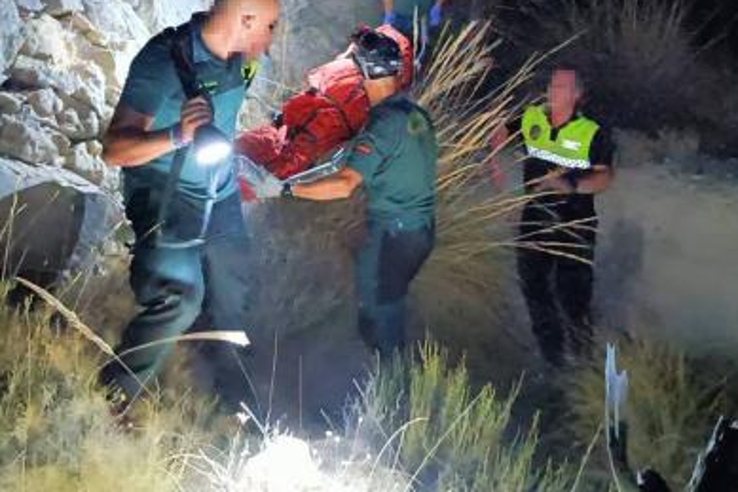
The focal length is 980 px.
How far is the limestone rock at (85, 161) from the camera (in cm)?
516.8
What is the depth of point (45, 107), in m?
5.205
